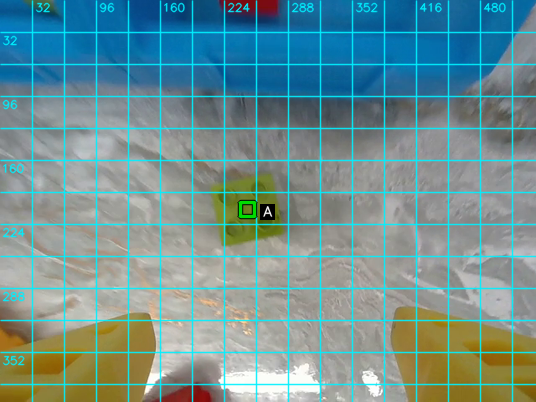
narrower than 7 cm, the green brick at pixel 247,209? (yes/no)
Yes
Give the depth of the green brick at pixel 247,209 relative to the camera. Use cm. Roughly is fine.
16
